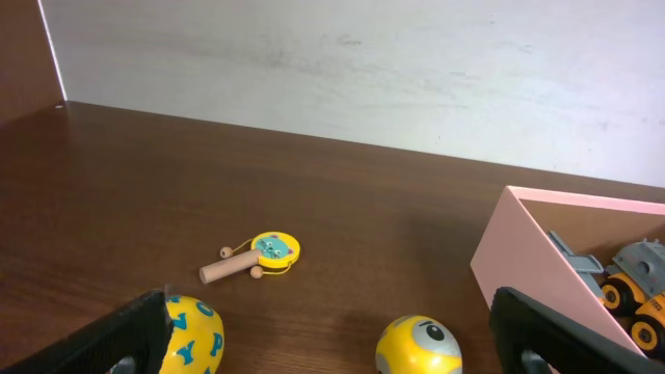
Query: If the wrist camera were remounted upside down, on which side of the wooden handle would the gripper show up in its photos, left or right?
Result: left
Query: Gust hitting the box near [599, 223] on its outward-facing side: would it move left or right in the photo?
Result: left
Query: Tallying items from right to left across the image, does the yellow one-eyed egg near [417, 347] get tallied before the wooden handle?
Result: yes
Query: If objects were handed over in order from the top of the image to the bottom, which of the yellow one-eyed egg near [417, 347] or the wooden handle would be handed over first?
Result: the wooden handle
